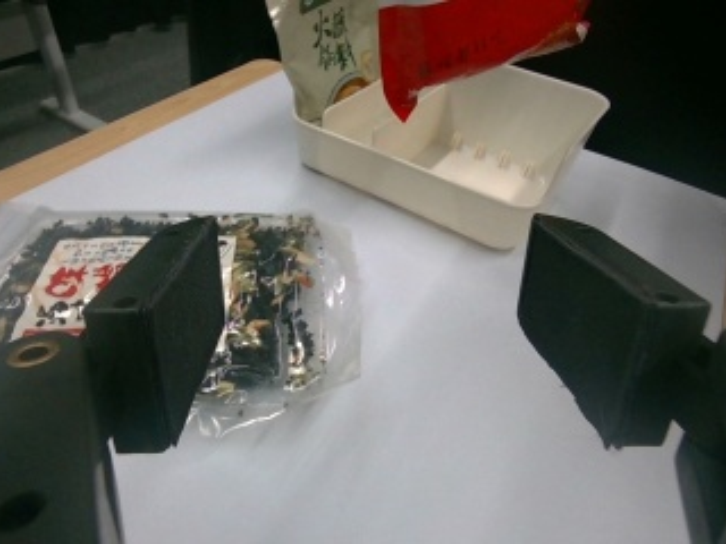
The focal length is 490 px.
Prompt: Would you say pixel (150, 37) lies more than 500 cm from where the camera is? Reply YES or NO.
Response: NO

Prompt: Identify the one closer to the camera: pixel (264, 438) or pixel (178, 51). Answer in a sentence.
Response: Pixel (264, 438) is closer.

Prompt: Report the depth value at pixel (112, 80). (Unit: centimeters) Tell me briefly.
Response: About 200.3 cm.

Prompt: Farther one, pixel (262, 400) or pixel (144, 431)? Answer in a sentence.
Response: Pixel (262, 400) is more distant.

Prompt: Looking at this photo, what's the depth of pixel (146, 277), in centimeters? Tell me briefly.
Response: 8.1 cm or so.

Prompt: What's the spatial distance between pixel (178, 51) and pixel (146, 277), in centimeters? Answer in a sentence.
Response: I get 258.9 cm.

